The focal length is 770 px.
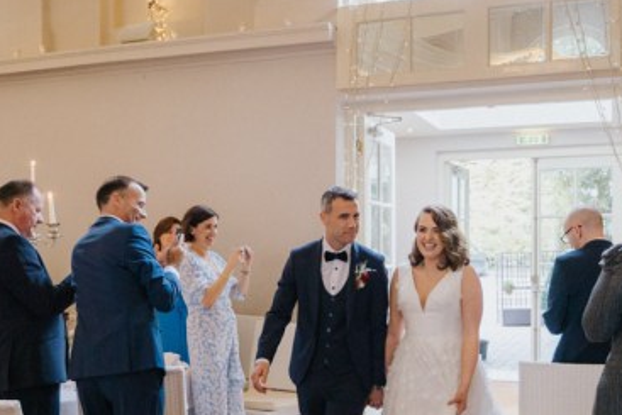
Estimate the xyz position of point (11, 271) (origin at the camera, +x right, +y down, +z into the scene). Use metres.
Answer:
(-1.23, 0.27, 3.18)

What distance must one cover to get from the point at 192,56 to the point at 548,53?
281cm

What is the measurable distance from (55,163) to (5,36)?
1327 mm

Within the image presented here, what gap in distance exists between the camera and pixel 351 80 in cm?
572

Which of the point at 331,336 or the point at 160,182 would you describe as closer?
the point at 331,336

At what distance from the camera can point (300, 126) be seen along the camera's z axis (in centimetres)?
594

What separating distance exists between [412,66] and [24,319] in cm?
340

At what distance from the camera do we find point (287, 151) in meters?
5.98

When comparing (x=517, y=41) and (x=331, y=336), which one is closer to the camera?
(x=331, y=336)

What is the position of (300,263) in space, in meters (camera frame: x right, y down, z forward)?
(-0.04, 0.25, 3.36)

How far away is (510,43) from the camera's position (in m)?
5.36

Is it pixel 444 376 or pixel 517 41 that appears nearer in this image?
pixel 444 376

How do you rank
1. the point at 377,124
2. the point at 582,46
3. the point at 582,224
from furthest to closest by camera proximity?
the point at 377,124, the point at 582,46, the point at 582,224

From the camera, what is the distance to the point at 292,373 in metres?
3.26

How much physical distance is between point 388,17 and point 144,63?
2.14 m

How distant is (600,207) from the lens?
8.54 m

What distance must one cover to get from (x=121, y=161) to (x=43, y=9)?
1.67 m

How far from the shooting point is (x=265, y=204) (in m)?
6.02

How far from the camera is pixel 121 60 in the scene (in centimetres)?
653

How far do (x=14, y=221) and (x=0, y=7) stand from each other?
4610 millimetres

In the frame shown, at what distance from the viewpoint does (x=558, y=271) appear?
3.68 metres

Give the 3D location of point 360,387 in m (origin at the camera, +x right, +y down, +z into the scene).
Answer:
(0.21, 0.76, 3.18)

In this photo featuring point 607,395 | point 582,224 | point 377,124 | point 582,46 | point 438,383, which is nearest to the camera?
point 607,395
